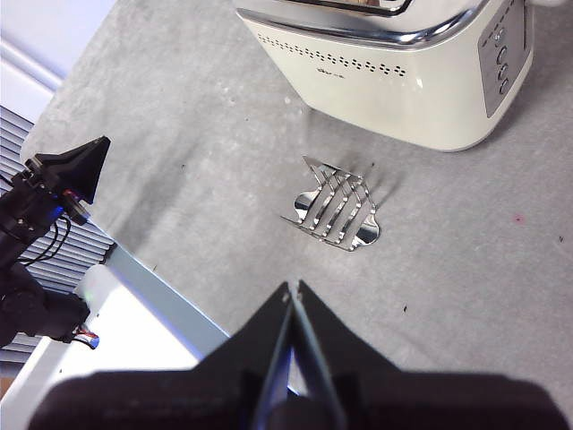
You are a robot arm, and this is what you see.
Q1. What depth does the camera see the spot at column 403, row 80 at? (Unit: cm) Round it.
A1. Maybe 32cm.

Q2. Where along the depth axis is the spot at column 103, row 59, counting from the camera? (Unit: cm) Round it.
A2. 84cm or so.

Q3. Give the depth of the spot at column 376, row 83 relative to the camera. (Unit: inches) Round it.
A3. 14in or so.

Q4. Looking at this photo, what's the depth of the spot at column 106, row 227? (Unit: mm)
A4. Its depth is about 646mm.

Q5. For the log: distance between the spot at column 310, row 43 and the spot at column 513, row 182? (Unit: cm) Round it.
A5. About 23cm.

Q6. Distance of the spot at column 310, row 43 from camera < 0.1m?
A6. No.

